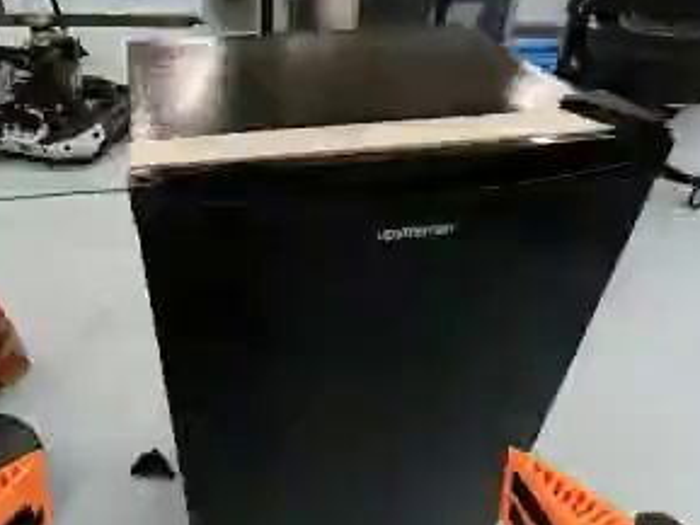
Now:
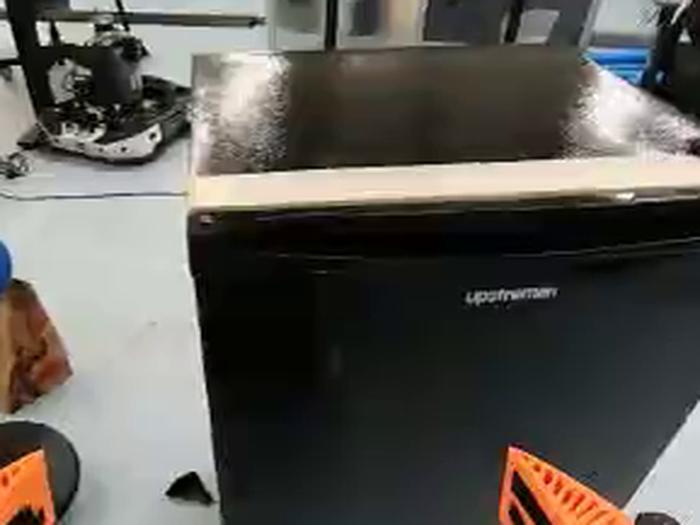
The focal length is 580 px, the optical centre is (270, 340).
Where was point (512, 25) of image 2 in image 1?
[438, 17]
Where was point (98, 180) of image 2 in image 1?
[42, 180]
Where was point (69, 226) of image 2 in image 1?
[17, 226]
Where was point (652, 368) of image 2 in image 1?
[547, 297]
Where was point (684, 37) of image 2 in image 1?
[592, 23]
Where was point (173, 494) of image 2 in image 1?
[137, 471]
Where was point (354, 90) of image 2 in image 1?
[278, 67]
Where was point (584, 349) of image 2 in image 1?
[487, 281]
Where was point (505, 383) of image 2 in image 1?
[422, 316]
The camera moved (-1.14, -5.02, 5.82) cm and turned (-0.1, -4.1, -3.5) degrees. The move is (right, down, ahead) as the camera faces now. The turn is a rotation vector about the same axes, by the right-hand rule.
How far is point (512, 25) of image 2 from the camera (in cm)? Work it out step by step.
Same point in image 1: (438, 17)
Lens distortion: small
Corrected for the turn = (438, 17) rotated by (0.1, 4.1, 3.5) degrees = (504, 20)
Shift in x = 504 - 512 = -8 px, too small to triangulate
Estimated depth ~ 279.2 cm
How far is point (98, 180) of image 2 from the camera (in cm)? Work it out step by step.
Same point in image 1: (42, 180)
Lens distortion: small
Corrected for the turn = (42, 180) rotated by (0.1, 4.1, 3.5) degrees = (98, 171)
Shift in y = 171 - 180 = -9 px, too small to triangulate
Estimated depth ~ 220.6 cm
